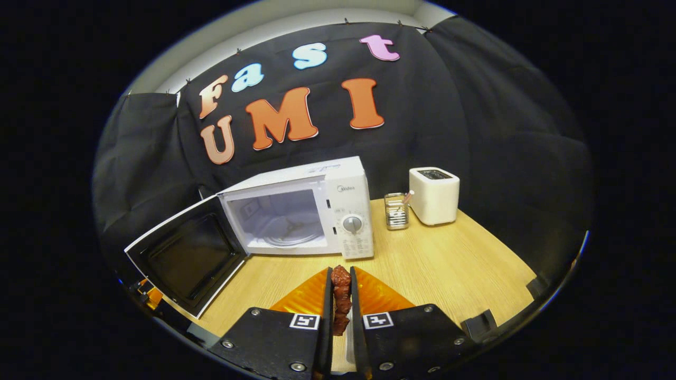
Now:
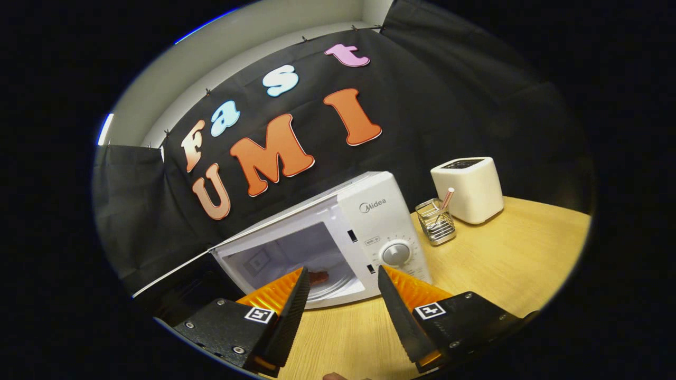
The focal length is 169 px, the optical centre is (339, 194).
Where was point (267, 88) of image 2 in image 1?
[295, 60]
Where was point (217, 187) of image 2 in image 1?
[225, 136]
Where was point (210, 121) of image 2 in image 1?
[234, 78]
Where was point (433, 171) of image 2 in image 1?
[411, 171]
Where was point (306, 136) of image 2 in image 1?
[316, 110]
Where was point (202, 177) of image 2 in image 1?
[212, 125]
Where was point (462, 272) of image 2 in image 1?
[398, 255]
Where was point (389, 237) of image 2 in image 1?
[350, 211]
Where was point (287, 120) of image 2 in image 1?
[304, 92]
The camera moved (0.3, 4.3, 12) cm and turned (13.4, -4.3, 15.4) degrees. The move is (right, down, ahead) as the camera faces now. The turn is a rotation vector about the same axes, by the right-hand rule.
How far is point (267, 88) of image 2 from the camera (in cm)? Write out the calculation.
In image 1: (295, 60)
Lens distortion: too large to triangulate
Estimated depth ≈ 64.8 cm
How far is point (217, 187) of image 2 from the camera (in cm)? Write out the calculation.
In image 1: (225, 136)
Lens distortion: too large to triangulate
Estimated depth ≈ 73.7 cm
